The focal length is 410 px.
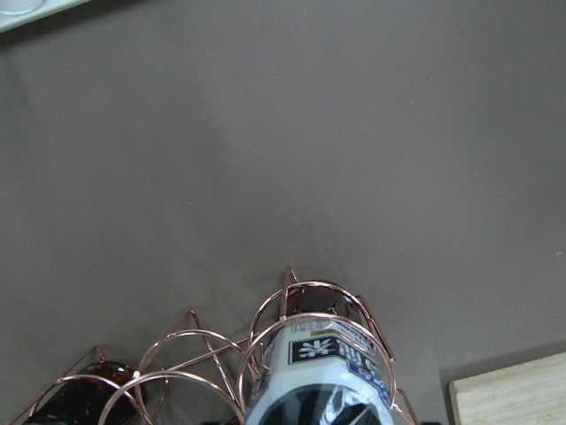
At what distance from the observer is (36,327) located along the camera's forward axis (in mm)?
339

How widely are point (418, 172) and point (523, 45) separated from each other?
12.4 cm

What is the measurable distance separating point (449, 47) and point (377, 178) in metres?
0.11

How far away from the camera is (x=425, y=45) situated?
0.31 metres

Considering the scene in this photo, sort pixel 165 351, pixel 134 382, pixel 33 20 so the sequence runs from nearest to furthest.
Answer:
pixel 134 382, pixel 33 20, pixel 165 351

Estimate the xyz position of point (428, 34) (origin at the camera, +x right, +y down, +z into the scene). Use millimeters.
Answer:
(109, -134, 310)

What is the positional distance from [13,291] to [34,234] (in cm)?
5.3

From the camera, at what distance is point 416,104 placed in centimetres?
31.8

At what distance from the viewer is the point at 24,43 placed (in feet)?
0.99

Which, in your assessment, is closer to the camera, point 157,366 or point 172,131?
point 172,131

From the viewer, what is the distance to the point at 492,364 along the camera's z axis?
14.07 inches

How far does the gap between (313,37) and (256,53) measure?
0.147 feet

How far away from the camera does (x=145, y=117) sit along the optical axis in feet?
1.03

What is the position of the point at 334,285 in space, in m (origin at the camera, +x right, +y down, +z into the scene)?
(0.042, 0.061, 0.337)

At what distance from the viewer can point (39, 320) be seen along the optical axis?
1.110 ft

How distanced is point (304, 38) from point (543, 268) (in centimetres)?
27.3

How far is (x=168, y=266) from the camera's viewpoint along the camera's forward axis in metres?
0.33

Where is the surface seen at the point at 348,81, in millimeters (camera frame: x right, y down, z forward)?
(49, -100, 314)

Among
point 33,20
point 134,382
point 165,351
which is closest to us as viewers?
point 134,382

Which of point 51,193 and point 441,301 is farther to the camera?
point 441,301

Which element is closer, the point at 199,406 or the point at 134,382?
the point at 134,382

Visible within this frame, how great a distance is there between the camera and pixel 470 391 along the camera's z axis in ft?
1.14
